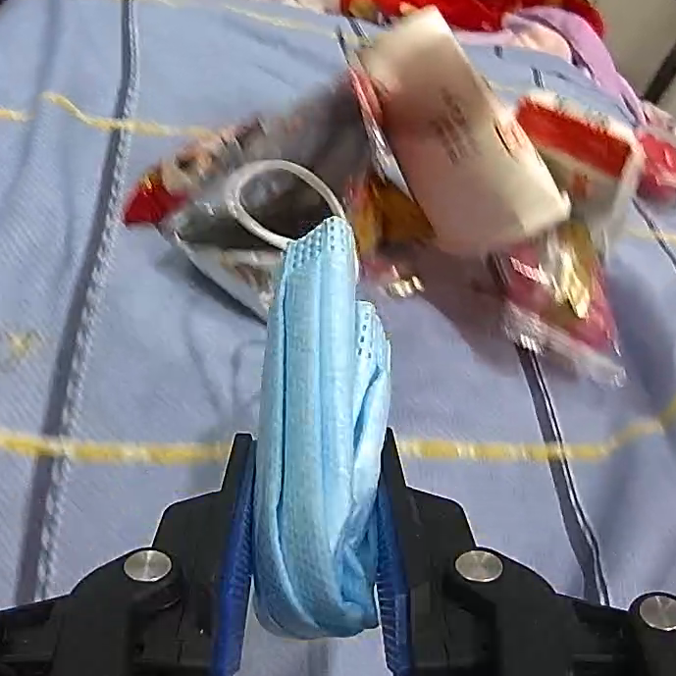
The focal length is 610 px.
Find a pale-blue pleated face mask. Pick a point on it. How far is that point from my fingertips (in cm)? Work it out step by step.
Where the fingertips would meet: pixel (315, 456), depth ≈ 13.1 cm
Pale-blue pleated face mask: pixel (327, 350), depth ≈ 9.9 cm
Ahead = object depth - fingertip depth = 9.9 - 13.1 = -3.2 cm
Right of the fingertips ≈ 0.2 cm
Down from the fingertips ≈ -2.6 cm
Straight-line distance = √(ahead² + right² + down²) = √((-3.2)² + 0.2² + (-2.6)²) = 4.1 cm
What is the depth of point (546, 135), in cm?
19.4
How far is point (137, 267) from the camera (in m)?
0.203
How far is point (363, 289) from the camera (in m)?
0.226
